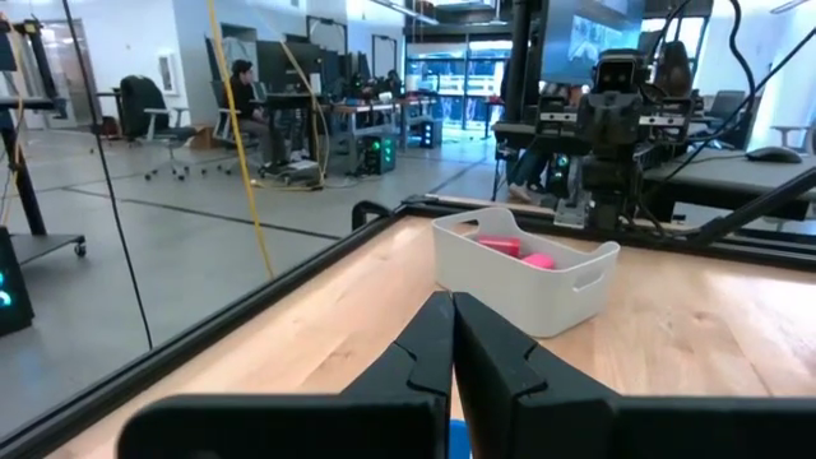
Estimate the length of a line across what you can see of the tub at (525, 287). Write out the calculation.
Physical size: about 20.6 cm
Edges: (434, 246), (606, 299)
Size in pixels = sqrt((606 - 434)^2 + (299 - 246)^2) = 180 px
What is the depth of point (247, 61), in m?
4.72
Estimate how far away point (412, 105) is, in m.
5.76
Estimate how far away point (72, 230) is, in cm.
315.2
